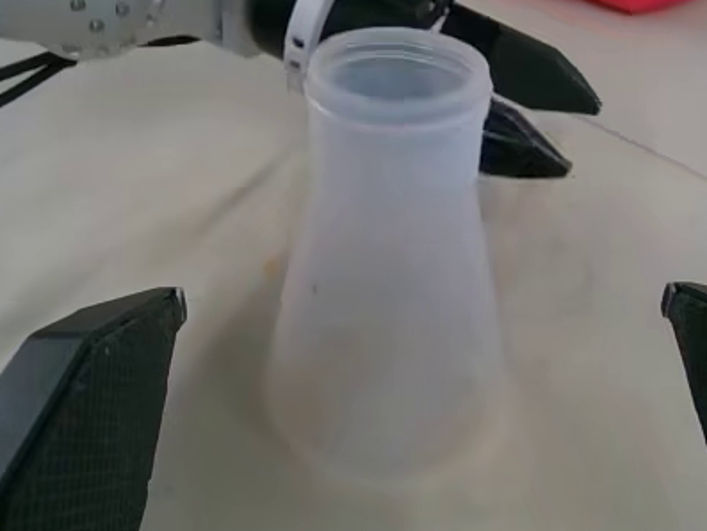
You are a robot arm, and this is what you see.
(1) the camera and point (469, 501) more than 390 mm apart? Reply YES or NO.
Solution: NO.
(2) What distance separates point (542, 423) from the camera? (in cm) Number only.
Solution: 24.7
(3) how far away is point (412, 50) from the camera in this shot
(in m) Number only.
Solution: 0.180
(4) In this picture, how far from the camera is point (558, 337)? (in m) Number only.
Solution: 0.276
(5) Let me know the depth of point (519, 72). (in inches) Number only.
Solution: 11.5
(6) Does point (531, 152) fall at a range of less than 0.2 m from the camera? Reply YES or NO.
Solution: NO.
